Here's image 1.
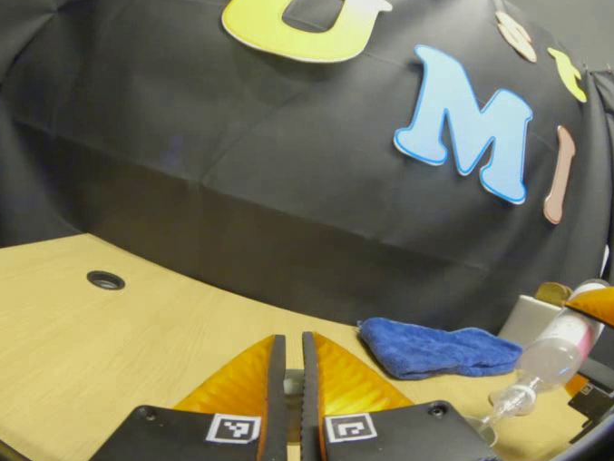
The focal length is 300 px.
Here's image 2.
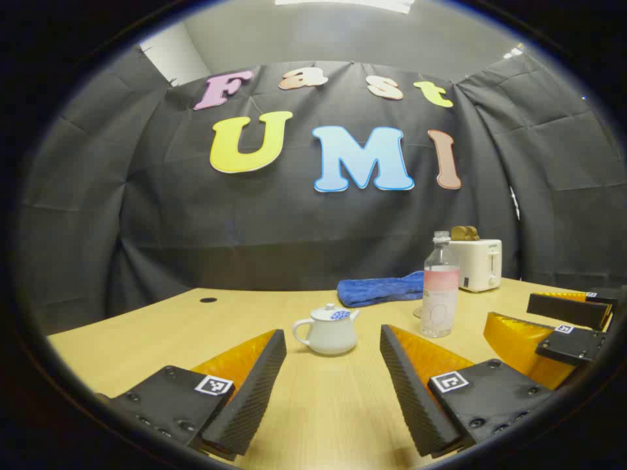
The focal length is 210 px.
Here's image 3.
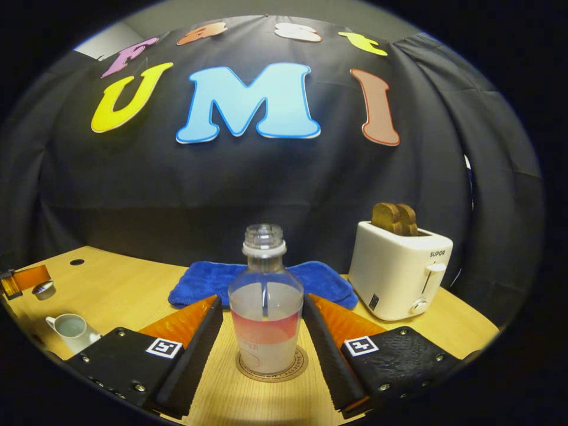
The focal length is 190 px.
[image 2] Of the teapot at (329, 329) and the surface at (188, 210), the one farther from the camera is the surface at (188, 210).
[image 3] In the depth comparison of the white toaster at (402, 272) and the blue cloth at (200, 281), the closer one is the white toaster.
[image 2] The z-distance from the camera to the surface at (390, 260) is 70.0 cm.
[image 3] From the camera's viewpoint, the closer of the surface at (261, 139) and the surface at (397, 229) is the surface at (397, 229).
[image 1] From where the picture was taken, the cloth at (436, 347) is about 42.7 cm away.
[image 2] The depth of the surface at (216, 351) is 27.7 cm.
